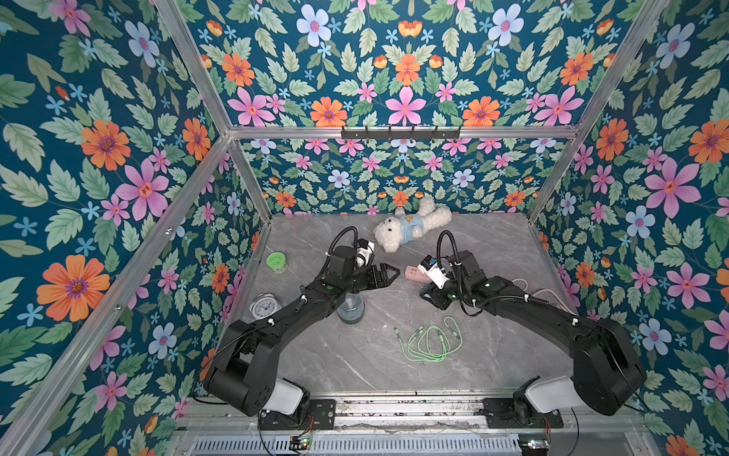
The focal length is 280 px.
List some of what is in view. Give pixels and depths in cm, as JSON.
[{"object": "green USB cable", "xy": [430, 344], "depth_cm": 87.7}, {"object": "green round container", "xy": [276, 261], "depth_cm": 102.0}]
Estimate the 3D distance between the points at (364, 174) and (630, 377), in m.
0.952
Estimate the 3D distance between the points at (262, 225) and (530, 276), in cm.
113.3
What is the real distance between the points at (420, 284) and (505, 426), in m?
0.472
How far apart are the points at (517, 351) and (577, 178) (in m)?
0.645
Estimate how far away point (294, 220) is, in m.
1.239
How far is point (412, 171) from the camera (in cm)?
109.4
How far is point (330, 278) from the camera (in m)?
0.688
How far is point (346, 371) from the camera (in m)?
0.830
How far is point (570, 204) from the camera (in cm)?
102.3
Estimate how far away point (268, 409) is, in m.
0.543
